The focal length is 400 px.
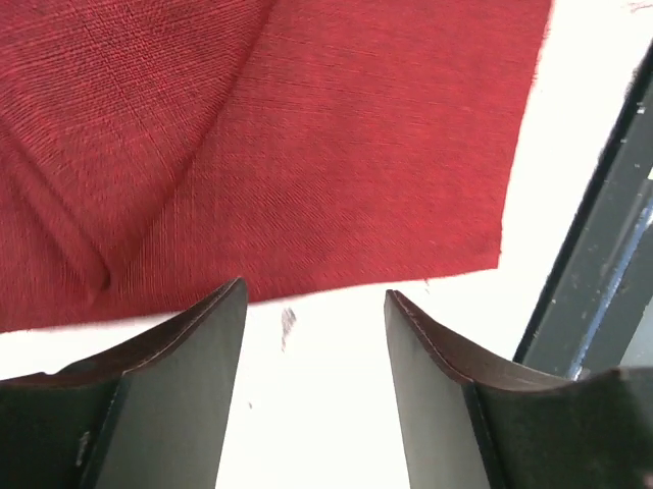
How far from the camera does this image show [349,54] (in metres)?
0.16

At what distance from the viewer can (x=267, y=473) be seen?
198mm

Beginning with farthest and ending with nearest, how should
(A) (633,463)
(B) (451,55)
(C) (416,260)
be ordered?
(C) (416,260) > (B) (451,55) > (A) (633,463)

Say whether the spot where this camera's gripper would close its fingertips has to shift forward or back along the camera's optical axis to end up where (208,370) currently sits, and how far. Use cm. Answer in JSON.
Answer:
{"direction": "back", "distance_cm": 3.5}

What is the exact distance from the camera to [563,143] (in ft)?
0.76

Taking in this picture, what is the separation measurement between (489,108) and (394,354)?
136mm

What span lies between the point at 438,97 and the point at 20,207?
166mm

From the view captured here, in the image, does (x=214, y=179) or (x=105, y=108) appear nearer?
(x=105, y=108)

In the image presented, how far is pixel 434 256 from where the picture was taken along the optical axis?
0.682 feet

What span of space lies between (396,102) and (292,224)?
7.0cm

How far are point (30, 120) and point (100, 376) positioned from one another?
0.09 metres

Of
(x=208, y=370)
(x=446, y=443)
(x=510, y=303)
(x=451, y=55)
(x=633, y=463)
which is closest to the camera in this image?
(x=633, y=463)

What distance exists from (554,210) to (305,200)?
16.9 cm

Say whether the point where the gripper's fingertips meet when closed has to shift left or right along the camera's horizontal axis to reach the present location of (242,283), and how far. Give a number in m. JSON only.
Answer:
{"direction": "left", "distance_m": 0.028}

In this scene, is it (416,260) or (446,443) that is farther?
(416,260)

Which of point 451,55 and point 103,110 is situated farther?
point 451,55

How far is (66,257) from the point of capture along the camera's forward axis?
129mm

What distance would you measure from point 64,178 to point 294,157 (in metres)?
0.08

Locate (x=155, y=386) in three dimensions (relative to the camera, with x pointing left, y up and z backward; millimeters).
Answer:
(35, -28, -79)

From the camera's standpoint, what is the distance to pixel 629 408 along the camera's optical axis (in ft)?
0.11

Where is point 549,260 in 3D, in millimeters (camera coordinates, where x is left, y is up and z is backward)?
(-142, -7, -257)

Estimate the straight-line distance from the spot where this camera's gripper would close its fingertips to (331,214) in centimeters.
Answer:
4.2

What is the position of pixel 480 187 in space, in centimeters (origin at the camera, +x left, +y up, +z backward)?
(-7.9, 3.2, -20.9)

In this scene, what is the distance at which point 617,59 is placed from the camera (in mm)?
234

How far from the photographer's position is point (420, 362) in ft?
0.31

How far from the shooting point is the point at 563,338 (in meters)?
0.29

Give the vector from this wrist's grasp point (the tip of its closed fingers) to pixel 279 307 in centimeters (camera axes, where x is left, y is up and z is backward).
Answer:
(1.6, -0.7, -2.6)
